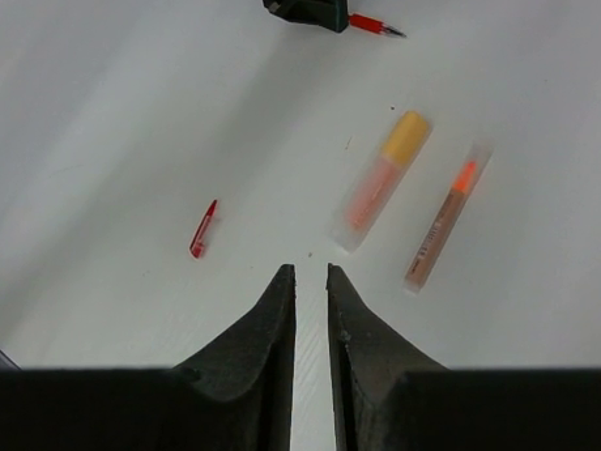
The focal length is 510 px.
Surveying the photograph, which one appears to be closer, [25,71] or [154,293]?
[154,293]

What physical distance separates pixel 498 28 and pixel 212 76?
0.848 feet

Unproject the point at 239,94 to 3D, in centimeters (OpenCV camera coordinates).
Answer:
(-5.5, -12.0, 46.7)

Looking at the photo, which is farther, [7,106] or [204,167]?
[7,106]

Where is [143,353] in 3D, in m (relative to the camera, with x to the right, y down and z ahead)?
(-0.126, 0.102, 0.417)

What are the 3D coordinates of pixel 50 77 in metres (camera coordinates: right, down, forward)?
(-0.272, -0.161, 0.555)

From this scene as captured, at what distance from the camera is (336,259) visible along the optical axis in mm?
390

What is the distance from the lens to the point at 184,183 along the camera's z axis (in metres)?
0.46

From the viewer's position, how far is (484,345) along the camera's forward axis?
1.111 ft

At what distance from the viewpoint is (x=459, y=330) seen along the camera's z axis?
34.6 centimetres

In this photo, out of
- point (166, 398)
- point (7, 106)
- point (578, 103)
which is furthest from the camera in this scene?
point (7, 106)

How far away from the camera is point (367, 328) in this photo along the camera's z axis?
0.318 ft

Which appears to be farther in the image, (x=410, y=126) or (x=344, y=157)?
(x=344, y=157)

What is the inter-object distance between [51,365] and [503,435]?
0.48 metres

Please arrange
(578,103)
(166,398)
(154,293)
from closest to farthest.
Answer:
(166,398), (578,103), (154,293)

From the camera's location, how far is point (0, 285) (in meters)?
0.49

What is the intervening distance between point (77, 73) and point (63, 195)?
5.55 inches

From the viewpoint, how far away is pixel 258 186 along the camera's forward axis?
431 millimetres

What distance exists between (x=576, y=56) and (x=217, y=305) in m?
0.34

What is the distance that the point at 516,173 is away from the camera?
36.6 centimetres

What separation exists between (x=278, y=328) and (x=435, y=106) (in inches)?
13.50

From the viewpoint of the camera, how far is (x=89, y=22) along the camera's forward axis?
56.3 cm
